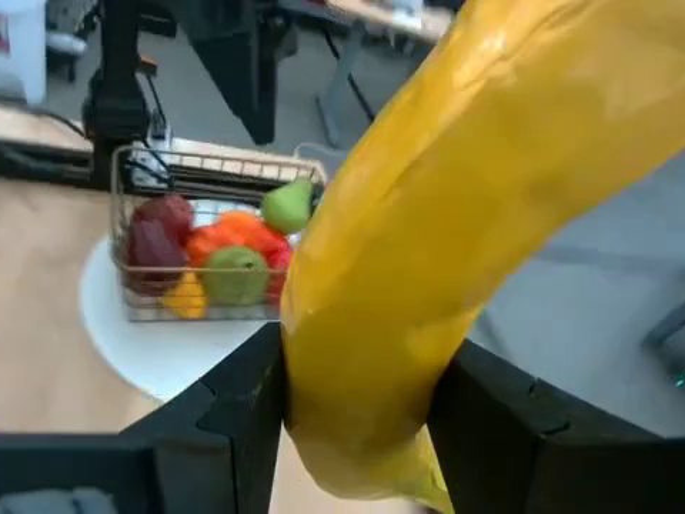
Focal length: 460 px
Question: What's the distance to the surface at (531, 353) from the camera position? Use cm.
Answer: approximately 209.8 cm

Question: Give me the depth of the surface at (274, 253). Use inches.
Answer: approximately 24.1 in

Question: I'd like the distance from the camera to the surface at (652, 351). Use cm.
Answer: approximately 244.9 cm

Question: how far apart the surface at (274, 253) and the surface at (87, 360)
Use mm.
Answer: approximately 258 mm

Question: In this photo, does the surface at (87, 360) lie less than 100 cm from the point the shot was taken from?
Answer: yes

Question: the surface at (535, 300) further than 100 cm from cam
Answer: yes

